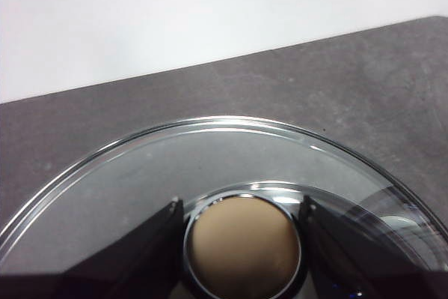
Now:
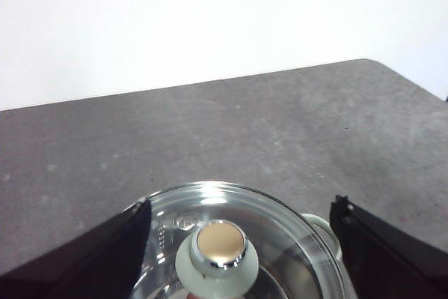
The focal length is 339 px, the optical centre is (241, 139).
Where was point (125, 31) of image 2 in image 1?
[163, 0]
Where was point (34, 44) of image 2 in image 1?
[68, 21]
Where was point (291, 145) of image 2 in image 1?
[356, 122]
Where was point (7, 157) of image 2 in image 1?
[49, 145]
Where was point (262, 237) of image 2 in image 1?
hidden
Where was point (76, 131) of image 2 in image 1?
[118, 114]
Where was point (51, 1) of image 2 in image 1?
out of view
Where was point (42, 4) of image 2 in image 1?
out of view
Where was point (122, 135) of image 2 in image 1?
[166, 117]
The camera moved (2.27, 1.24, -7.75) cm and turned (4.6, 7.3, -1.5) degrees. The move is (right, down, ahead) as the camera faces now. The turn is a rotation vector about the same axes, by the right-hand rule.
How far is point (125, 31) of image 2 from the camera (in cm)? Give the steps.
Same point in image 1: (163, 0)
Lens distortion: small
With the camera's turn undone = (163, 0) rotated by (-4.6, -7.3, 1.5) degrees = (122, 24)
Parallax in y = 24 - 31 = -7 px, too small to triangulate
Depth ≈ 69.2 cm
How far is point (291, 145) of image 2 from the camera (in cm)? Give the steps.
Same point in image 1: (356, 122)
Lens distortion: small
With the camera's turn undone = (356, 122) rotated by (-4.6, -7.3, 1.5) degrees = (310, 152)
Parallax in x = 310 - 291 = 19 px
Pixels from centre = 310 - 241 = 69 px
Depth = (focal length * move right - pixels from centre * move ahead) / parallax = (339 * 2.27 - 69 * (-7.75)) / 19 = (769.53 - (-534.75)) / 19 = 1304.28 / 19 = 68.6 cm
